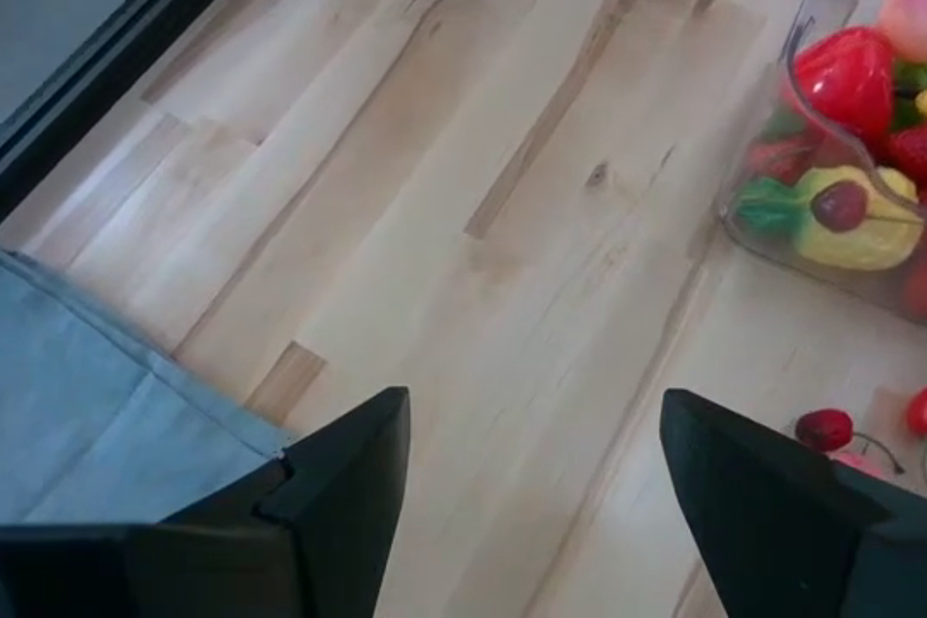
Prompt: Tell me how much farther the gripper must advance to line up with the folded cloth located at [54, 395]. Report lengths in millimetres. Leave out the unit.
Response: 141

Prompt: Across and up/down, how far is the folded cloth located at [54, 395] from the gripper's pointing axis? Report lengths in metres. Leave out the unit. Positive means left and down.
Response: [+0.22, +0.07]

